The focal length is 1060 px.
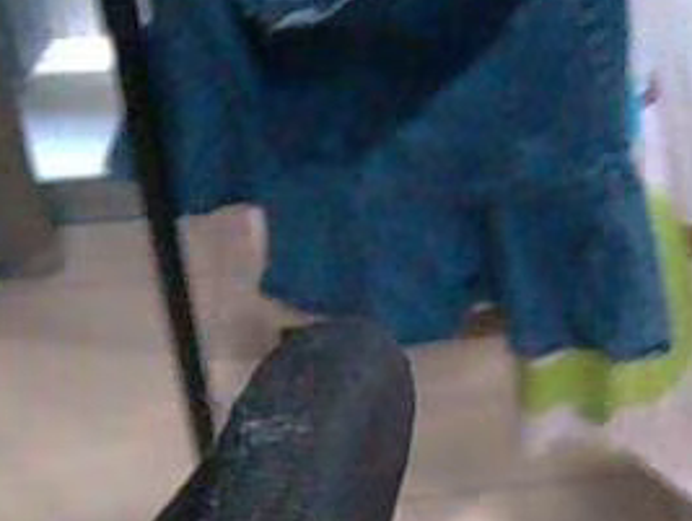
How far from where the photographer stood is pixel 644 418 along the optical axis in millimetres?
873

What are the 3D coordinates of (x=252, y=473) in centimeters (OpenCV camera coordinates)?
(-0.6, 1.4, 7.3)

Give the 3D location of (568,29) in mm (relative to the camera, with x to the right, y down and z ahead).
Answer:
(127, -131, 598)

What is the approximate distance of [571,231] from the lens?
64.6cm

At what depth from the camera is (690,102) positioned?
743 mm

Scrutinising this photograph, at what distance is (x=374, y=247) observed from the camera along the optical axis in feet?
2.41

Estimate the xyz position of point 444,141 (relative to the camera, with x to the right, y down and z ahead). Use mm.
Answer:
(64, -76, 678)

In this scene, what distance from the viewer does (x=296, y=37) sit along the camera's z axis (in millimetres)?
656

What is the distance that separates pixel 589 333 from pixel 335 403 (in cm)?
60.0

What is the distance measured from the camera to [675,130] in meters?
0.76

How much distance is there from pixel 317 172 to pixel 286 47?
9.1cm

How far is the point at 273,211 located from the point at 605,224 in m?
0.26

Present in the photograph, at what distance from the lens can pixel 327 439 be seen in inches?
2.99

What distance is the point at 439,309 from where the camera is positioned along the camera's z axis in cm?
73.9

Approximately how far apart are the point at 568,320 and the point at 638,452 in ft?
0.87

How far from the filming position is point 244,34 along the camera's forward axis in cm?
71.6
